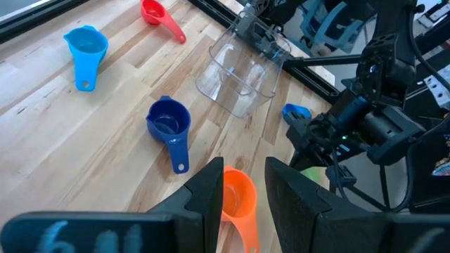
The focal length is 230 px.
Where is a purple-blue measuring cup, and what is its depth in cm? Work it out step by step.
Pixel: (167, 118)
Endpoints: (151, 134), (187, 134)
Size in the image = 187 − 151 = 36 px
Actual size ≈ 6.4 cm
Depth = focal length × actual size ÷ size in the image = 230 × 6.4 ÷ 36 = 40.9 cm
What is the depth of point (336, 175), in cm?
38.1
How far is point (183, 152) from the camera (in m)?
0.397
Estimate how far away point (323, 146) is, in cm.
39.4
